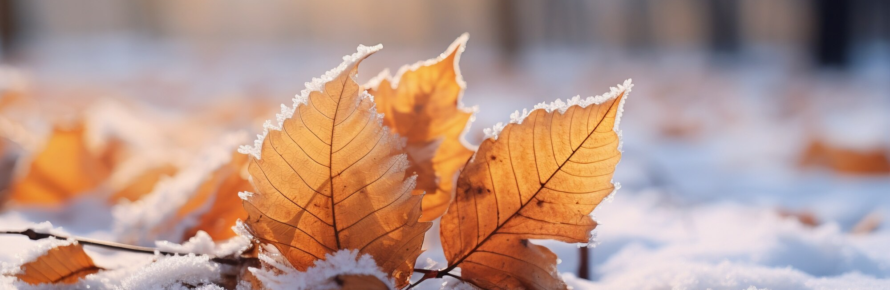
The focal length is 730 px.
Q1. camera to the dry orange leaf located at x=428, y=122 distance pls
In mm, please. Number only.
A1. 212

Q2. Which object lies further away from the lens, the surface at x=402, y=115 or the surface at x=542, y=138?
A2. surface at x=402, y=115

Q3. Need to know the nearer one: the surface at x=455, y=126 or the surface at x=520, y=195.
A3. surface at x=520, y=195

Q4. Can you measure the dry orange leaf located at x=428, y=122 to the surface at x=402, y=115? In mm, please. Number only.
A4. 8

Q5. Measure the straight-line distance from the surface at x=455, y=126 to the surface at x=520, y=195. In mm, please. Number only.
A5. 40

